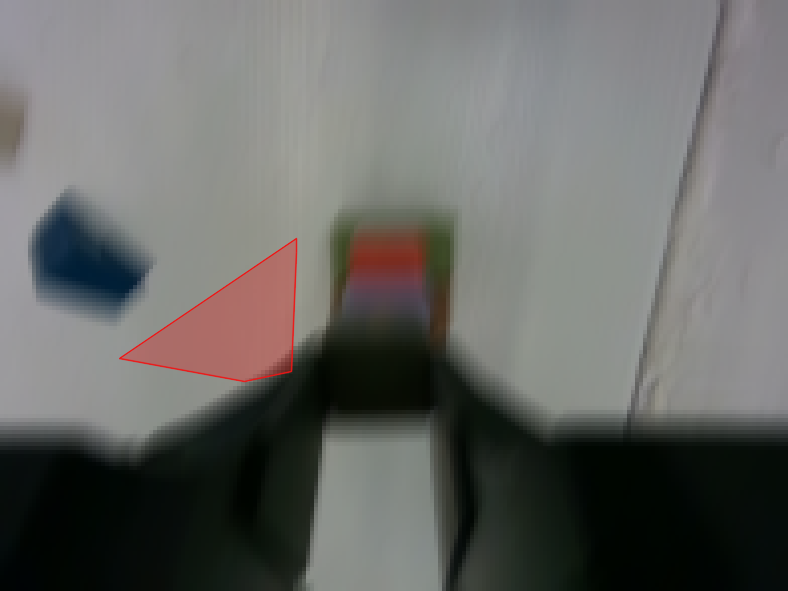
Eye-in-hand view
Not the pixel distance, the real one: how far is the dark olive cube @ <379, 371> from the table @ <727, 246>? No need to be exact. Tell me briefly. approx 23 centimeters
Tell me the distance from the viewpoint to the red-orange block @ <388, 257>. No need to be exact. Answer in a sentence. It's about 20 centimeters away.
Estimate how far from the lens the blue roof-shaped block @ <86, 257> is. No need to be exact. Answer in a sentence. It's about 23 centimeters away.
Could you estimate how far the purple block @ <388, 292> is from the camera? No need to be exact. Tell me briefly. 18 centimeters from the camera.
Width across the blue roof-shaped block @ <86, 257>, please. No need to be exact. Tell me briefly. Approximately 4 centimeters.
